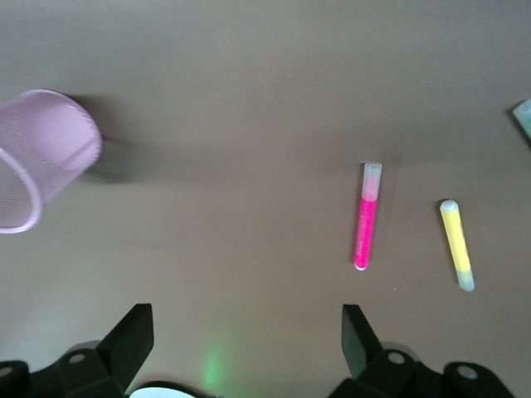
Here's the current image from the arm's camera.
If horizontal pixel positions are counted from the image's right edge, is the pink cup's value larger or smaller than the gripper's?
Larger.
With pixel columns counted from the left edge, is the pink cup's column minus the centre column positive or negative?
Negative.
